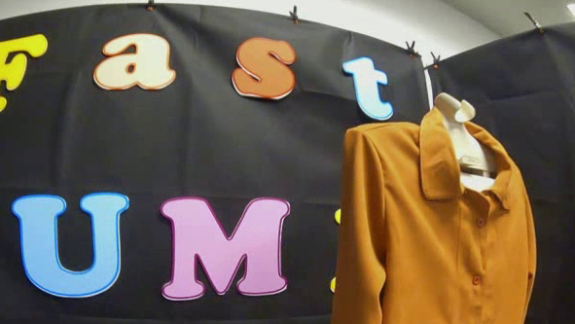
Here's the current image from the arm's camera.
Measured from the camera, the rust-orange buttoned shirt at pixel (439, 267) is 36.9 centimetres away.
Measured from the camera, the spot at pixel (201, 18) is 93.8 centimetres away.
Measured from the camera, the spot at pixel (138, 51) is 82.3 centimetres away.
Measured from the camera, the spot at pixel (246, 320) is 75.4 centimetres away.
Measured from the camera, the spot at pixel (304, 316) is 82.5 centimetres away.
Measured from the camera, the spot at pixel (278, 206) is 87.3 centimetres away.
